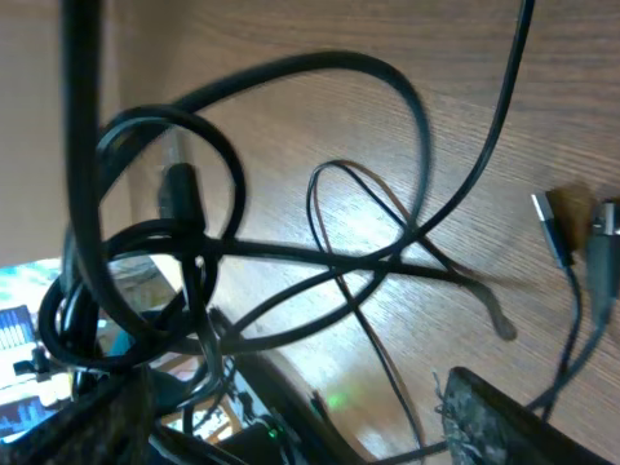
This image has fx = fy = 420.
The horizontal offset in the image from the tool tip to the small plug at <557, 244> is 4.5 in to the right.
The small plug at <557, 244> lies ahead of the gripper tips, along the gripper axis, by 3.8 in.
